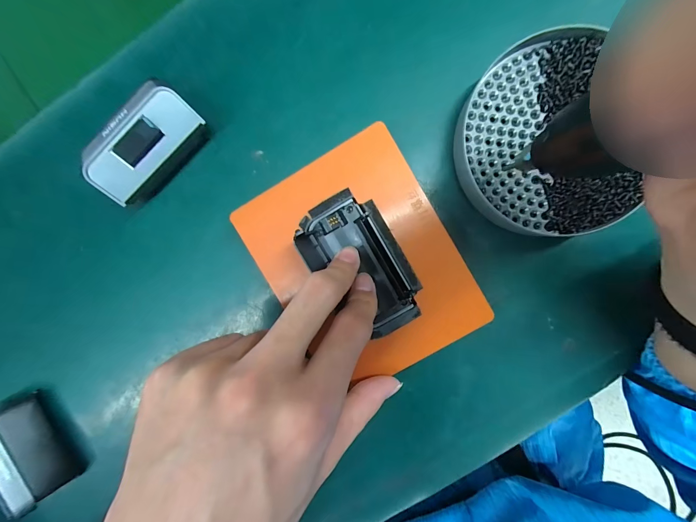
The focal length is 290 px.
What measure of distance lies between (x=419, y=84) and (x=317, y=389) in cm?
19.6

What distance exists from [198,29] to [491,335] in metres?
0.275

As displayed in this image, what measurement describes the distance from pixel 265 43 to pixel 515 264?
0.709 ft

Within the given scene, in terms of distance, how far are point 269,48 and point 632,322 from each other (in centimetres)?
29.2

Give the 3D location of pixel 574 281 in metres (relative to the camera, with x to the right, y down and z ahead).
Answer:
(0.146, 0.014, 0.190)

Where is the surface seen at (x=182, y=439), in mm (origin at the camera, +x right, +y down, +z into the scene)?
(-62, 66, 109)

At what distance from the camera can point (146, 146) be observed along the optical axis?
0.581 feet

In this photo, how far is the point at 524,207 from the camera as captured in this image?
179mm

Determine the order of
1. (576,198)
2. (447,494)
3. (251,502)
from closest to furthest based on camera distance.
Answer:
(251,502) → (576,198) → (447,494)

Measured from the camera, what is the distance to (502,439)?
0.199 m

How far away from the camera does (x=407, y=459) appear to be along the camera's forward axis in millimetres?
200

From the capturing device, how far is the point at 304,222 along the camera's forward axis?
0.591ft

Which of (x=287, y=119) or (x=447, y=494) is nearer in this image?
(x=287, y=119)

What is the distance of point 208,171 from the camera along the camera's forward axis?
197 mm

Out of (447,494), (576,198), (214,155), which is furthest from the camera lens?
(447,494)

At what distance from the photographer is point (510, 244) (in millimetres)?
191

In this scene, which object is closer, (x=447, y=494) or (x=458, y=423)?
(x=458, y=423)

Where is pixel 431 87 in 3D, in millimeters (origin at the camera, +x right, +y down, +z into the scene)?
(55, -116, 195)

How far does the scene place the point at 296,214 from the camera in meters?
0.178

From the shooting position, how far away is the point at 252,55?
189mm

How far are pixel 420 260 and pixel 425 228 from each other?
1.9 cm

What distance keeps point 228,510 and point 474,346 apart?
0.162m

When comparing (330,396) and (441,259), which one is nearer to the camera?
(330,396)
